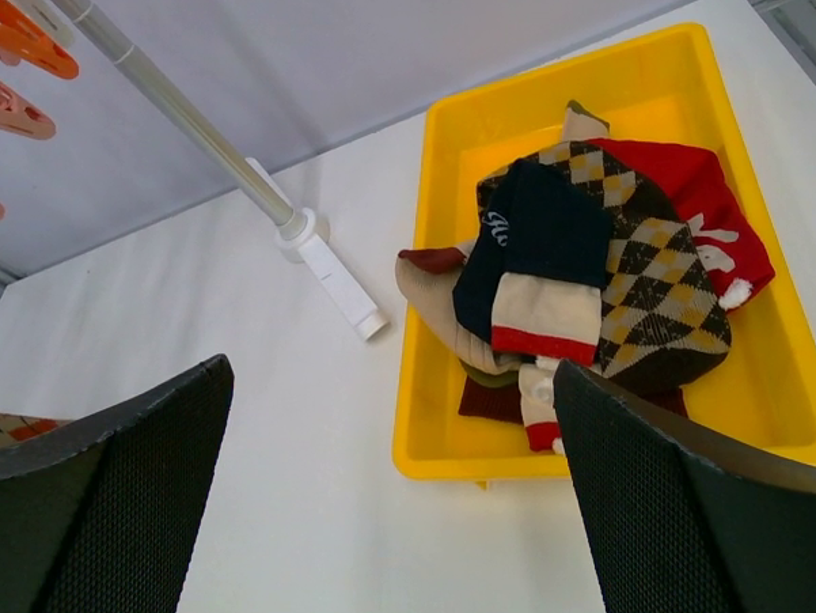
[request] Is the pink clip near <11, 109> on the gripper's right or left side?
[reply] left
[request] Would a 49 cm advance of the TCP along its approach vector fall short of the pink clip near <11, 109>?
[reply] nope
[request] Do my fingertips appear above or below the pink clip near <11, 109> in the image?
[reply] below
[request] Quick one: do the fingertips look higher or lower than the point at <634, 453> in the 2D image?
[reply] higher
